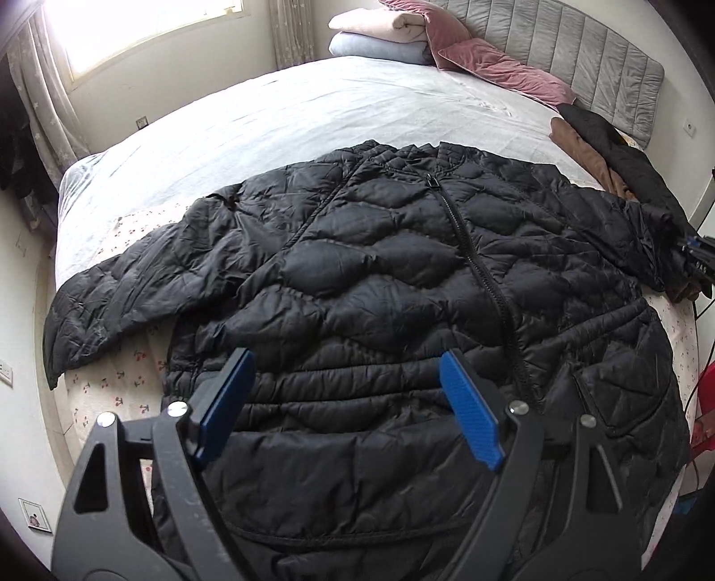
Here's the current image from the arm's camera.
[INFO] black quilted puffer jacket (x, y): (x=379, y=278)
[INFO] pale sheet (x, y): (x=268, y=116)
[INFO] the surface at (x=173, y=325) camera distance: 0.225 m
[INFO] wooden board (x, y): no wooden board in view
[INFO] the surface at (x=271, y=66) to the surface at (x=303, y=417) straight line: 2.299 m
